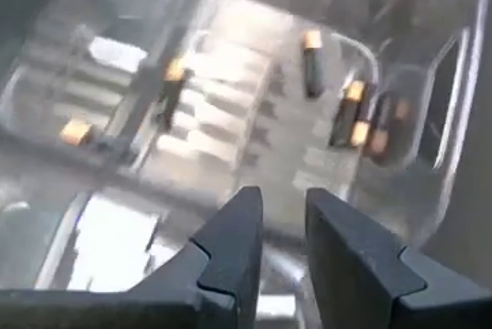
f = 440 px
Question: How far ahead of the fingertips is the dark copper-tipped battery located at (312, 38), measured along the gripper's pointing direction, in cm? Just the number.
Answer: 21.0

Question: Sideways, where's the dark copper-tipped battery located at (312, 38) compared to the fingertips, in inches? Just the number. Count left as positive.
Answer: -1.5

